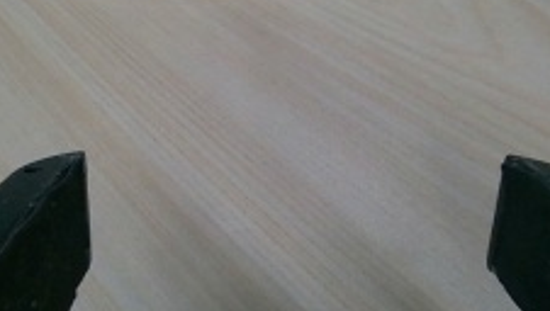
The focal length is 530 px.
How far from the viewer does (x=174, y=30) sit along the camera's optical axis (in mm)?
175

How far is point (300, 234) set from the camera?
13.8 centimetres

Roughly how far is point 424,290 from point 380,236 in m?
0.016

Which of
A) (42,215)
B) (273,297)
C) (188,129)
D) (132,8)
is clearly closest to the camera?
(42,215)

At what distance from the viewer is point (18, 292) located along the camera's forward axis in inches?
2.64

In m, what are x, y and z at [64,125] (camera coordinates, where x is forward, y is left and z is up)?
(0.159, 0.065, 0.009)

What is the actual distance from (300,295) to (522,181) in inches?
2.40

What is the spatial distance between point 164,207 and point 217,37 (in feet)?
0.202

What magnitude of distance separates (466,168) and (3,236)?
0.116 m

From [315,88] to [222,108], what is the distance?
0.093 feet

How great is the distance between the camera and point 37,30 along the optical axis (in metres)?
0.179

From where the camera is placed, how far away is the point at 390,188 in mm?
142

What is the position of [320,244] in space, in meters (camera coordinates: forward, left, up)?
(0.136, -0.011, -0.023)

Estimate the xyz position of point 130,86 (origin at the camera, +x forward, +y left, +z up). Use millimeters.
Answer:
(165, 46, 22)

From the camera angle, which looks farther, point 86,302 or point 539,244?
point 86,302

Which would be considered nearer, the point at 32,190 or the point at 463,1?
the point at 32,190

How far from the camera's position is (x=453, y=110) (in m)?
0.153

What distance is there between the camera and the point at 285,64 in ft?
0.542

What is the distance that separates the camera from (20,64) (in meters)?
0.172

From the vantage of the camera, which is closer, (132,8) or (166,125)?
(166,125)

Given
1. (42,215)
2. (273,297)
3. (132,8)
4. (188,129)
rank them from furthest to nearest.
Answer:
1. (132,8)
2. (188,129)
3. (273,297)
4. (42,215)

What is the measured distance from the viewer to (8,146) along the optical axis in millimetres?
156
